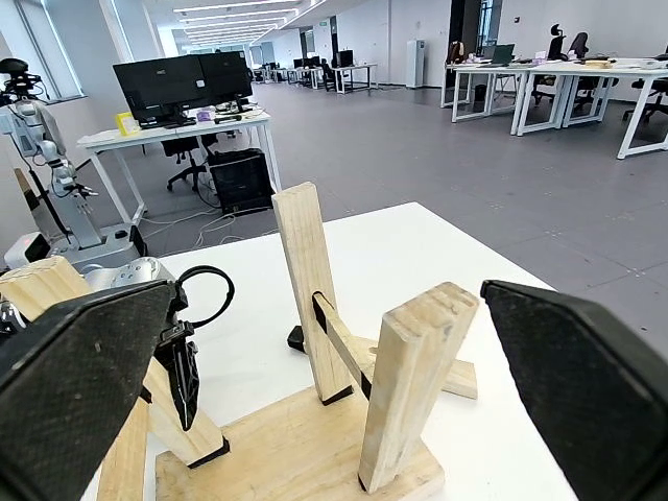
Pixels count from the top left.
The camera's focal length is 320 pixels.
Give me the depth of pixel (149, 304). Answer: About 0.091 m.
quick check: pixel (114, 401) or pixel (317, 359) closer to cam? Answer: Pixel (114, 401).
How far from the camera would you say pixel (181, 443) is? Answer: About 0.267 m.
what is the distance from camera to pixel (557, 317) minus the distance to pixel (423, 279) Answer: About -0.457 m.
